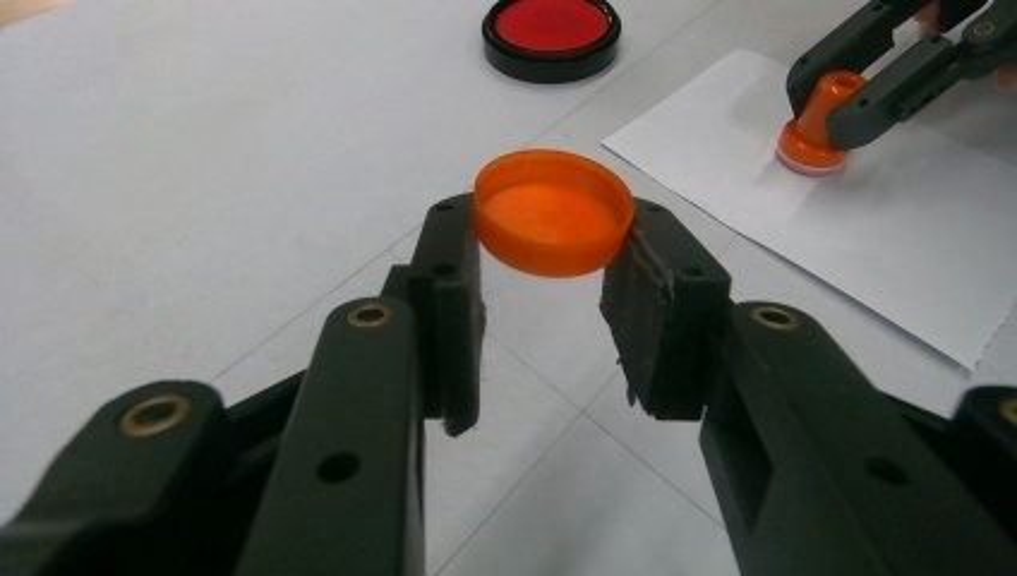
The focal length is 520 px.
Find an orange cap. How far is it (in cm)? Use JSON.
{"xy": [552, 202], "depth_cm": 11.0}
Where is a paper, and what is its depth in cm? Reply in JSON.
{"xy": [898, 229], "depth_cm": 18.5}
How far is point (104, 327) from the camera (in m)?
0.172
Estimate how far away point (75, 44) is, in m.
0.279
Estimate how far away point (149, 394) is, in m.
0.063
